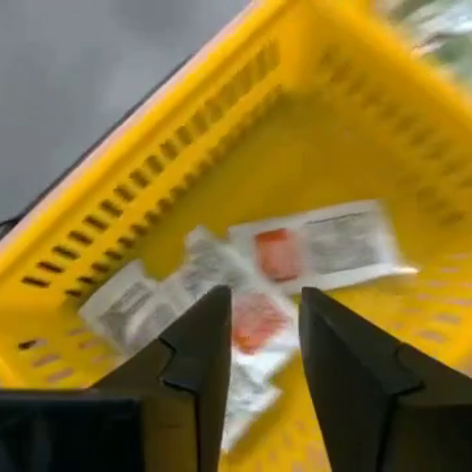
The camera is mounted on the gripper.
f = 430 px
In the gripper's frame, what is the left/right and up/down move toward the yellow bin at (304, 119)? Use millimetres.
Right: 20 mm, then up: 42 mm.
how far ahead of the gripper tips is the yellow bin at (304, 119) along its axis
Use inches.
3.4 in.
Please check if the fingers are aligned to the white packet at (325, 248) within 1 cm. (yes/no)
No.
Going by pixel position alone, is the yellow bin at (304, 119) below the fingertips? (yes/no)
No.
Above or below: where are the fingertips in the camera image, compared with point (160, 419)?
Above.
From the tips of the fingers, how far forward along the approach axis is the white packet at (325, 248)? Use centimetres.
6.0 cm.
